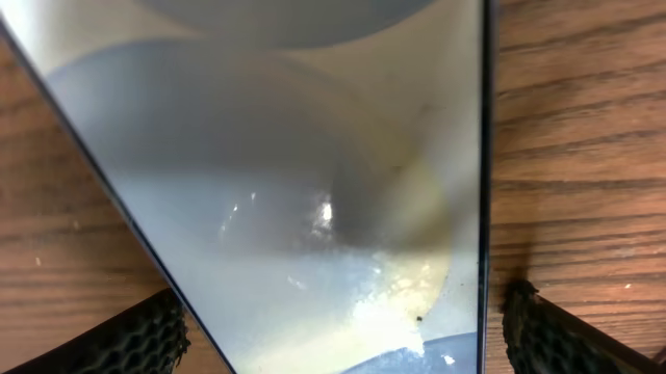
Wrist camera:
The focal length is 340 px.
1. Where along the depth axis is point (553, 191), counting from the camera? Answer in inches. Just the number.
3.0
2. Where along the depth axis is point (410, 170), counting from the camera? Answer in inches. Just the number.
2.8
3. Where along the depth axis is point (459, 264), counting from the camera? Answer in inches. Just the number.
3.3
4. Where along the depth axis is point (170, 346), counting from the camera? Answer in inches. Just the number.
3.5
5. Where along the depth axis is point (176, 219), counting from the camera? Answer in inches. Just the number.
3.0
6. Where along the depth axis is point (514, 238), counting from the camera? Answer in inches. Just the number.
3.3
